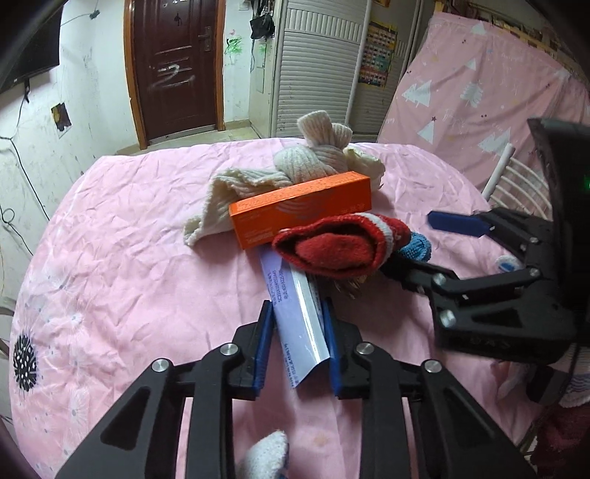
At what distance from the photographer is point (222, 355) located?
0.235 ft

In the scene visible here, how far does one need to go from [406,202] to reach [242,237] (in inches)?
6.90

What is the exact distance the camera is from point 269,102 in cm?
145.6

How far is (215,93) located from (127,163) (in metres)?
2.082

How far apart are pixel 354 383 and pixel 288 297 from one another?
0.184ft

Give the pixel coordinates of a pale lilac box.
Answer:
[297,324]

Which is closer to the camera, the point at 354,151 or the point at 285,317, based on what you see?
the point at 285,317

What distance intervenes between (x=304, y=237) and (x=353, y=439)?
107mm

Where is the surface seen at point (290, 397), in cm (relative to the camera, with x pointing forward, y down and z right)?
(9.5, 7.2, -0.3)

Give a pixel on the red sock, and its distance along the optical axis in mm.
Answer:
(342, 247), 95 mm

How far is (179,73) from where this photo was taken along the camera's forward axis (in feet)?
4.424

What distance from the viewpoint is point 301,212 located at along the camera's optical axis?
12.8 cm

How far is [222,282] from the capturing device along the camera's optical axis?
5.29 inches

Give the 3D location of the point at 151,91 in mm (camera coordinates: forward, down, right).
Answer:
(1344, -1449, -1310)

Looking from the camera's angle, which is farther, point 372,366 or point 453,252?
point 453,252

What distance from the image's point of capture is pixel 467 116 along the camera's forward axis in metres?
0.836

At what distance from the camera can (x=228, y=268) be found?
0.141 meters

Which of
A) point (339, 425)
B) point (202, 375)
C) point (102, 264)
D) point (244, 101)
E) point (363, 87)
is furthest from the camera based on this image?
point (244, 101)

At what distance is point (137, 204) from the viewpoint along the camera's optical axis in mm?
166
